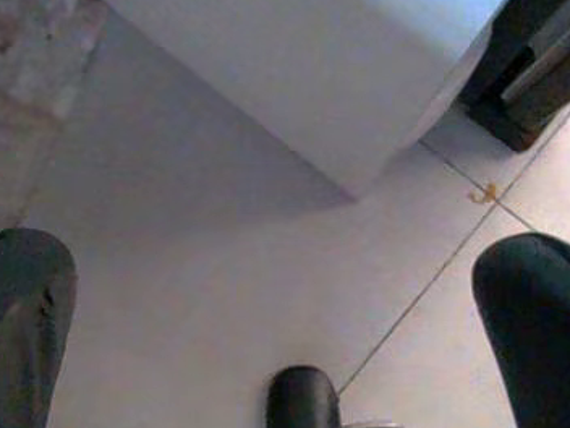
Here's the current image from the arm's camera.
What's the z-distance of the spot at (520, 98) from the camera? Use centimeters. 56.9 cm
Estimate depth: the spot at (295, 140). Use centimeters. 59.0 cm
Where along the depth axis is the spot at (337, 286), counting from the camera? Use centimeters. 62.2 cm
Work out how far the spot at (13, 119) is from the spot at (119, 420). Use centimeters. 31.4 cm
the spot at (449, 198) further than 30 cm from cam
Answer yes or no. Yes
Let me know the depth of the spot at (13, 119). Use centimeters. 64.7 cm
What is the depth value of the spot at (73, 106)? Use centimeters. 64.8 cm
